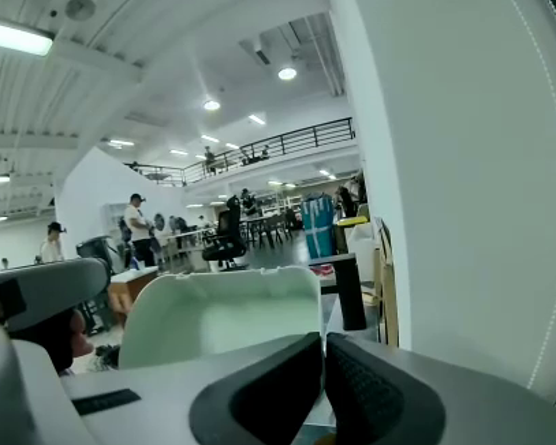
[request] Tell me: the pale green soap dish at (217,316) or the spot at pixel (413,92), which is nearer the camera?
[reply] spot at pixel (413,92)
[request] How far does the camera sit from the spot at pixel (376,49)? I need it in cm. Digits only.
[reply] 12.1
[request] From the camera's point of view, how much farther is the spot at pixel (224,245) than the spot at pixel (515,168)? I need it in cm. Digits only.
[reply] 261.7
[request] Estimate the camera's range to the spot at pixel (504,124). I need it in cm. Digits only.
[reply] 8.5
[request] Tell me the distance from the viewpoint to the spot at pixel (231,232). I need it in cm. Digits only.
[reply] 273.2
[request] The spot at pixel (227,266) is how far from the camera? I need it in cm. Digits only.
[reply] 286.4
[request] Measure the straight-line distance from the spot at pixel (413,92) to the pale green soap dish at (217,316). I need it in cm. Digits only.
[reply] 23.9
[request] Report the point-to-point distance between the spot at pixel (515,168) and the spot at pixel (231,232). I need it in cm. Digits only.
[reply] 276.4
